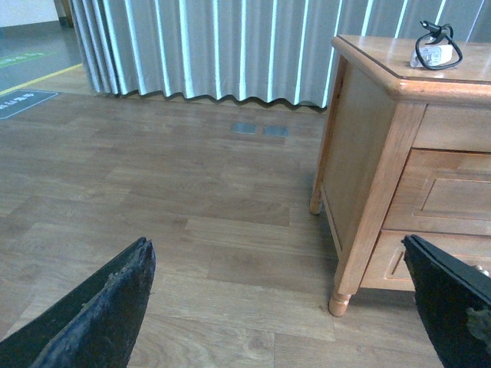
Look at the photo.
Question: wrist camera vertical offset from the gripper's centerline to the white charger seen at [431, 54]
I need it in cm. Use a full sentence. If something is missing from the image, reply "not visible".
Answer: In the gripper frame, the vertical correction needed to align with the white charger seen at [431, 54] is 1.9 cm up.

